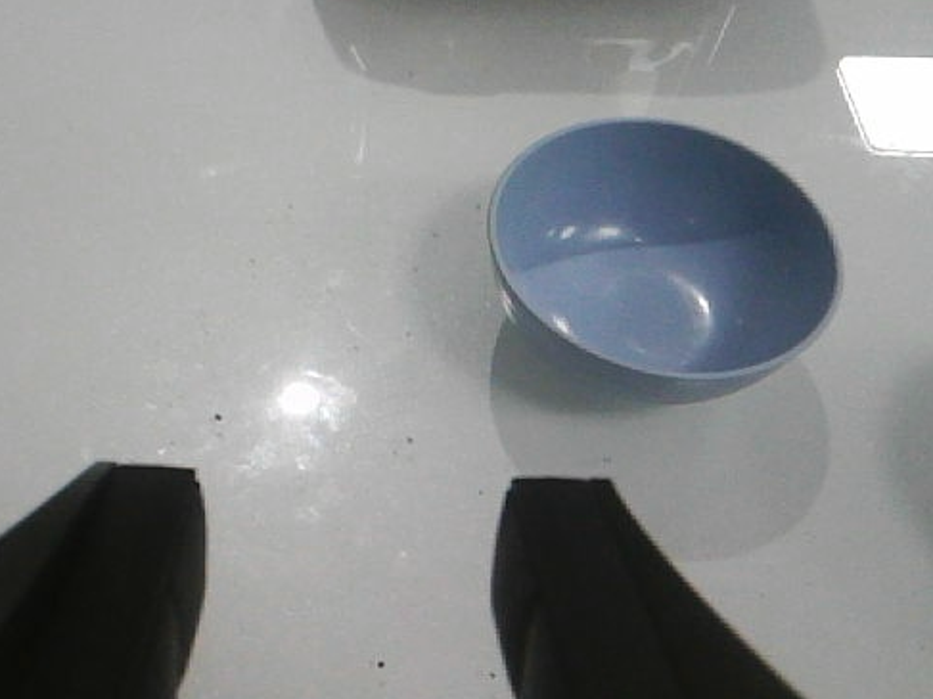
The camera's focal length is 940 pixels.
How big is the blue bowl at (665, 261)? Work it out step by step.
True size ≈ 13.2 cm
Opposite edges: (495, 190), (823, 323)
Size in pixels = √((823 - 495)² + (323 - 190)²) = 354 px
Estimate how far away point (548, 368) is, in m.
0.400
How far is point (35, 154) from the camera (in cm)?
46.9
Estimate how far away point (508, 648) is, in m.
0.105
